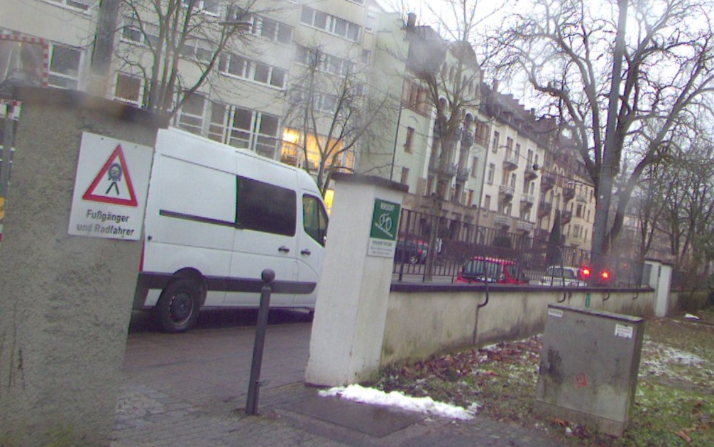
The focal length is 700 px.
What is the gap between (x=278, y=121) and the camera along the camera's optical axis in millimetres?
46591

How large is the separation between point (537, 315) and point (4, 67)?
7965mm

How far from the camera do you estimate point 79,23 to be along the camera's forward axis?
3489 cm

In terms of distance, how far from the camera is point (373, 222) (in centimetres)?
632

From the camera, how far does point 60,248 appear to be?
12.3ft

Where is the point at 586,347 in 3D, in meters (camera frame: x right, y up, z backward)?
(1.96, -1.01, -5.77)

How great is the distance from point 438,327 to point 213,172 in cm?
359

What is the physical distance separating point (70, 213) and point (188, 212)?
17.0 feet

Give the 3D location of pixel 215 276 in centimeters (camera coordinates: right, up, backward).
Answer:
(-181, -66, -934)

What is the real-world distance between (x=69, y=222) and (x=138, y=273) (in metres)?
0.53

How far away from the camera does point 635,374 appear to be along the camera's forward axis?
18.2 ft

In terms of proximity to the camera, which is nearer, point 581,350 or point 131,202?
point 131,202

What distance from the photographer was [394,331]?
706 centimetres

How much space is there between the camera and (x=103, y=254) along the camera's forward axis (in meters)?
3.97

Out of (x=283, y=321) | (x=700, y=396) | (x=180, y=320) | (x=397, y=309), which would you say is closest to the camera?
(x=397, y=309)

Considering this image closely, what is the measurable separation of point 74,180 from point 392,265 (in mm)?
3517

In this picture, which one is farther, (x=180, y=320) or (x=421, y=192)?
(x=421, y=192)

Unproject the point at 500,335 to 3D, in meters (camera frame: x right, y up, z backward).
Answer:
(2.02, -1.50, -9.66)

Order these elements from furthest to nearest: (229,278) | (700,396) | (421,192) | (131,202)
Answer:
(421,192), (229,278), (700,396), (131,202)

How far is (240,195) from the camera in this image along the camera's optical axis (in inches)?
384

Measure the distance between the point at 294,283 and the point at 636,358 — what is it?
6277 mm

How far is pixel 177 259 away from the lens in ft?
28.5

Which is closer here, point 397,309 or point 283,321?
point 397,309
